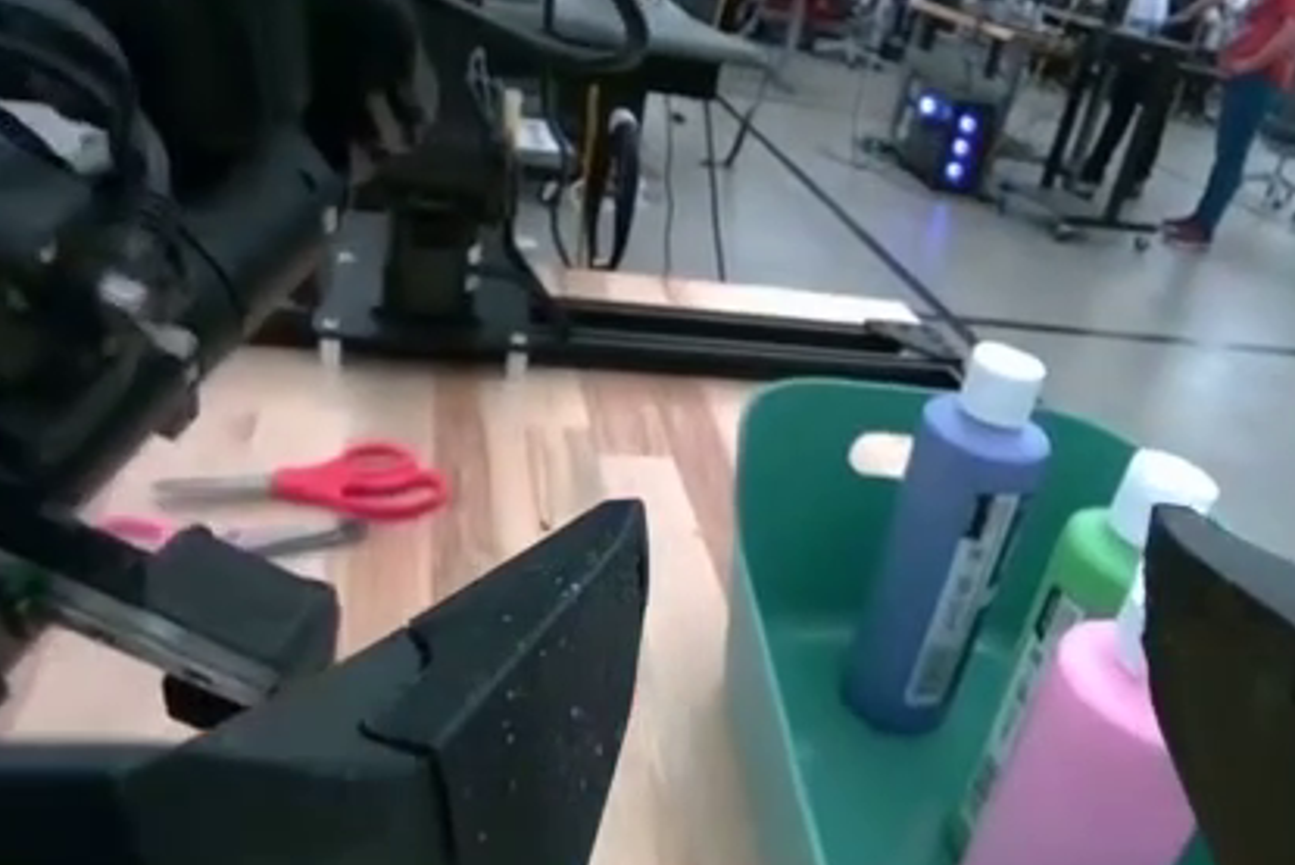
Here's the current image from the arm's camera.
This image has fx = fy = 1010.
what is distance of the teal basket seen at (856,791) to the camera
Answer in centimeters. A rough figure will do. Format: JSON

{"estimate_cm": 39}

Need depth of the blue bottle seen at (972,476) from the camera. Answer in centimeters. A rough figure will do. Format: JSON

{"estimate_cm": 37}

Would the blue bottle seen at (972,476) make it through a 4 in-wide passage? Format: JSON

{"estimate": true}

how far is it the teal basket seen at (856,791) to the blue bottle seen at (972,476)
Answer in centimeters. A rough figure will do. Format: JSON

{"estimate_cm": 13}

